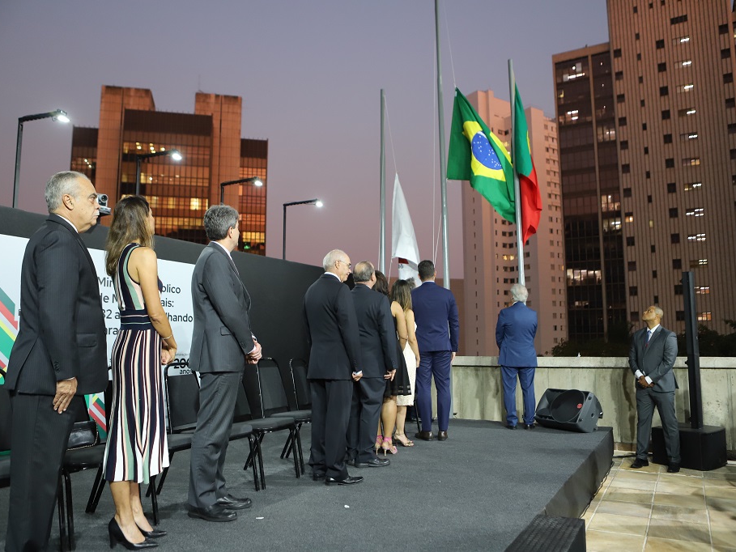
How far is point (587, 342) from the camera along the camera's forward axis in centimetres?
7633

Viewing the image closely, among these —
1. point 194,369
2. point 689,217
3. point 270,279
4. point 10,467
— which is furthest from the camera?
point 689,217

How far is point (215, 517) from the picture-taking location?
10.3 feet

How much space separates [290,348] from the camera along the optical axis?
9.12 meters

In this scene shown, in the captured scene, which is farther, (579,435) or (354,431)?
(579,435)

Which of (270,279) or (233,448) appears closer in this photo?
(233,448)

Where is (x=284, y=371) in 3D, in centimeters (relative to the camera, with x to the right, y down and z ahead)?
(-133, 153, 892)

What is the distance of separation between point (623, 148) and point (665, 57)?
11959 millimetres

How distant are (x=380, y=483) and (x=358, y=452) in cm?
71

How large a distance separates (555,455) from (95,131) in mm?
84489

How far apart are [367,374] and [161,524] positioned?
81.0 inches

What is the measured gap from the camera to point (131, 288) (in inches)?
113

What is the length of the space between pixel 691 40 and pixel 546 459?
81265mm

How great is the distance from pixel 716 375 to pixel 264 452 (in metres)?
5.73

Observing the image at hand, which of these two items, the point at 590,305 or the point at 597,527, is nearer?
the point at 597,527

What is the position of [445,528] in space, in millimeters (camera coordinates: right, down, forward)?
(434, 1410, 3140)

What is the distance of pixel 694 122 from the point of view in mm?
70278

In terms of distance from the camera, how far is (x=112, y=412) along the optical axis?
2849 mm

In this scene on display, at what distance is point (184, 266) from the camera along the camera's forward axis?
7137mm

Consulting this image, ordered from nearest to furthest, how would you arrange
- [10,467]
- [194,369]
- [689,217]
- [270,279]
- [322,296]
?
[10,467] → [194,369] → [322,296] → [270,279] → [689,217]

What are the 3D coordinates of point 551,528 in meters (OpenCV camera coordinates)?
(0.93, 1.28, 2.86)

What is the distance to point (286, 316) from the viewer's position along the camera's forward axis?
9069 mm

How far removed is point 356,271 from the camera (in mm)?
5113
